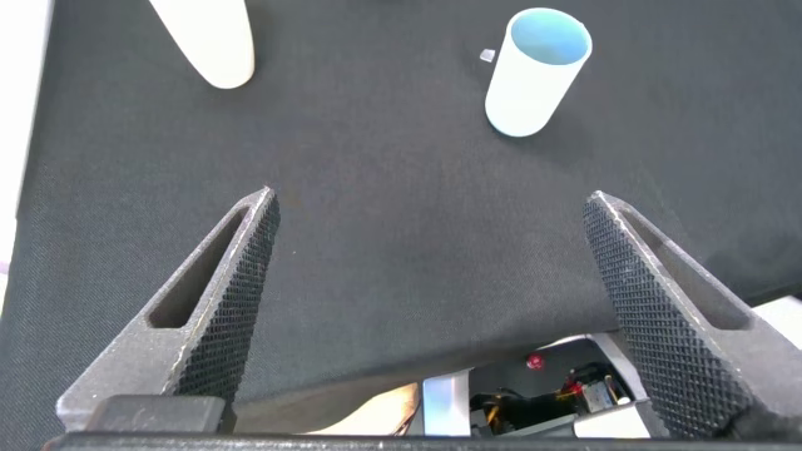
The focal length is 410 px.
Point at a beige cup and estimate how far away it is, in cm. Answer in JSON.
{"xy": [207, 38], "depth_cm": 35.7}
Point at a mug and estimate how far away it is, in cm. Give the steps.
Location: (535, 70)
Opposite edges: (500, 52), (566, 93)
Size in pixels = sqrt((566 - 500)**2 + (93 - 52)**2) = 78 px
Actual size ~ 6.8 cm
Depth = focal length * actual size / size in pixels = 410 * 6.8 / 78 = 35.7 cm
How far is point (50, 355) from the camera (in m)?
0.300
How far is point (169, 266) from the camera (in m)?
0.334
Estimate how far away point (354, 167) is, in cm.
38.5
